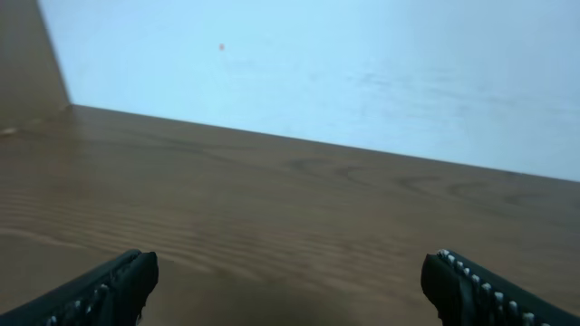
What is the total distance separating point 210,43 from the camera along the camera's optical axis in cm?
54.4

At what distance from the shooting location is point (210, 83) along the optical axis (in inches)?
23.05

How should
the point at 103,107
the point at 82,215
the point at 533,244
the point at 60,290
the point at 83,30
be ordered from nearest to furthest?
1. the point at 60,290
2. the point at 82,215
3. the point at 533,244
4. the point at 83,30
5. the point at 103,107

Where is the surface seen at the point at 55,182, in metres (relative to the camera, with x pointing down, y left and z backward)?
(0.028, 0.352, -0.434)

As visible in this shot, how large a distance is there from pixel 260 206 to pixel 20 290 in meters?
0.279

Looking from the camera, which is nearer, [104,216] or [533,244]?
[104,216]

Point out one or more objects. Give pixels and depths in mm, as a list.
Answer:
- pale wall (362, 62): 531 mm

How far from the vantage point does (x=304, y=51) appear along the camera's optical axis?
1.746 feet

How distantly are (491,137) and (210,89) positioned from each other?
0.569 metres

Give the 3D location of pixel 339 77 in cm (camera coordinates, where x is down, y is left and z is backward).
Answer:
(-16.1, -8.8, -55.0)

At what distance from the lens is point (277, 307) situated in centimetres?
31.3

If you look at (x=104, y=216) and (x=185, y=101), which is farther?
(x=185, y=101)

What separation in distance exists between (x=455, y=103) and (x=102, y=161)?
63.8 cm

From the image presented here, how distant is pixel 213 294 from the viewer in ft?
1.038

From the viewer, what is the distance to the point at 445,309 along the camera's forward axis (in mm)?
90

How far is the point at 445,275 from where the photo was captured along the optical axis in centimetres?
8.9

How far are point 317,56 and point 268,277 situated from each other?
38.7cm

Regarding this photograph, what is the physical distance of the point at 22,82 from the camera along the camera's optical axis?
0.538 metres
